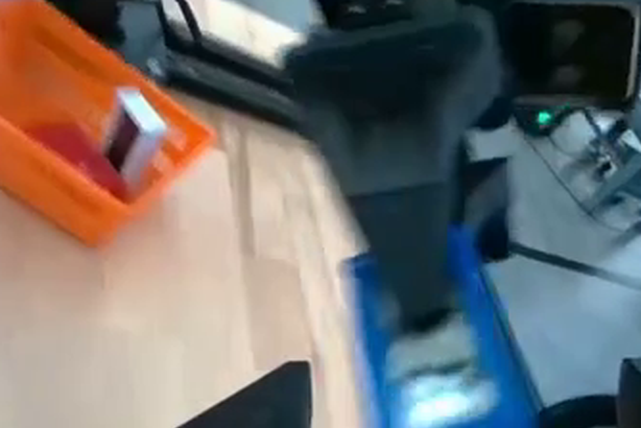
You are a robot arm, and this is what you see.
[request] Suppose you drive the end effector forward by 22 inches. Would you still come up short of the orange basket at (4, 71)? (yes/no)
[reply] No
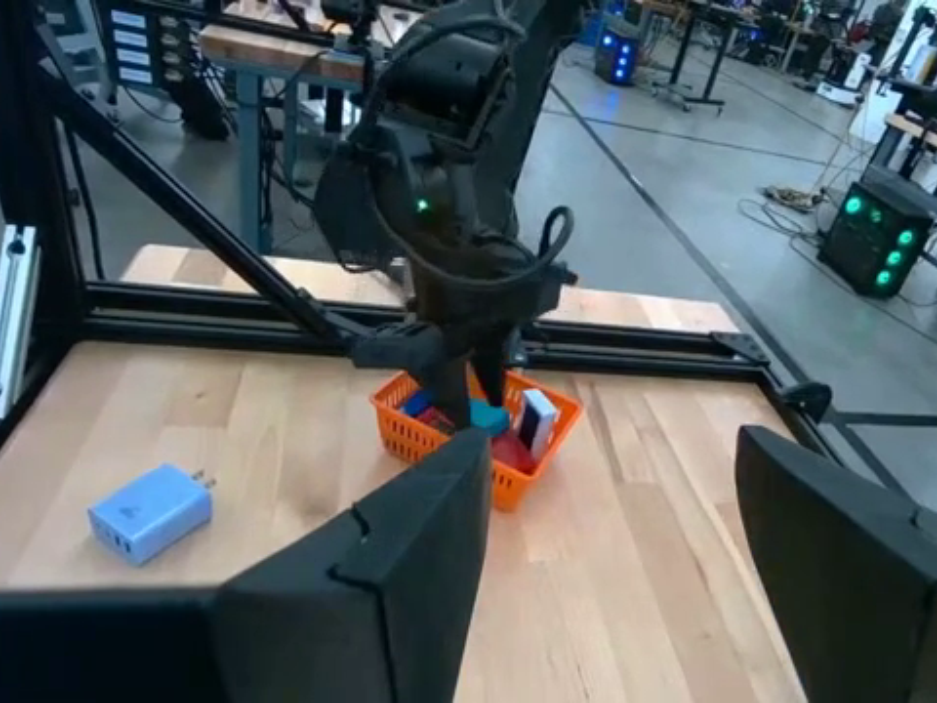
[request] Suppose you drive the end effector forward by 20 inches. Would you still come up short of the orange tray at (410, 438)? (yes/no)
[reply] No
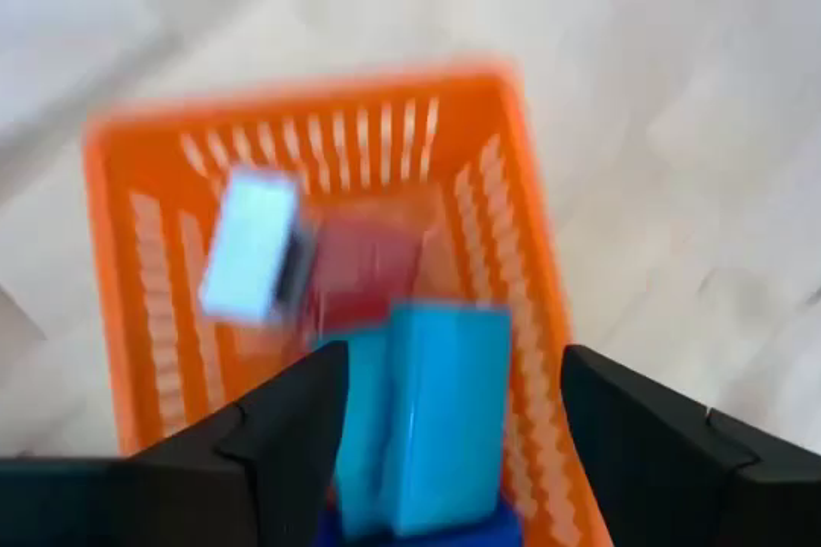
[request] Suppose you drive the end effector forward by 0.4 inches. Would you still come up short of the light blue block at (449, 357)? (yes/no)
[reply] Yes
